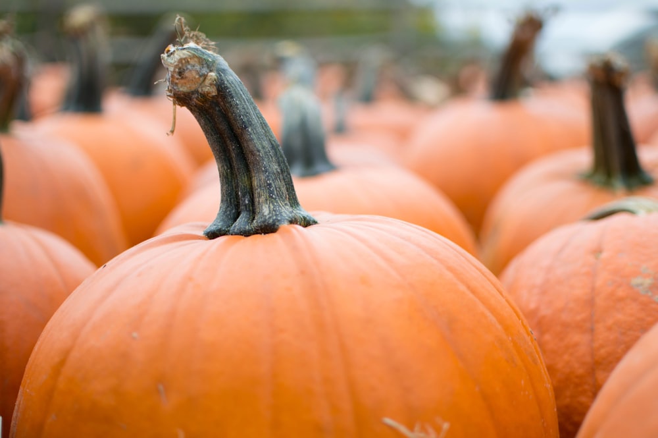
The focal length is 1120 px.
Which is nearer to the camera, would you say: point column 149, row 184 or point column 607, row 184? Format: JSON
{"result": "point column 607, row 184"}
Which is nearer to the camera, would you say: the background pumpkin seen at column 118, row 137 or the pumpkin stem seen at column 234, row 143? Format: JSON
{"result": "pumpkin stem"}
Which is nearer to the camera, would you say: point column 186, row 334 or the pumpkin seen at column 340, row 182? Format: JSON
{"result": "point column 186, row 334"}
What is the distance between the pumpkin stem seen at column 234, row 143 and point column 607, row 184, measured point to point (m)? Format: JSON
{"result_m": 0.401}
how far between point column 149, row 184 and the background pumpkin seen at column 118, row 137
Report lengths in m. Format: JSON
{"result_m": 0.059}
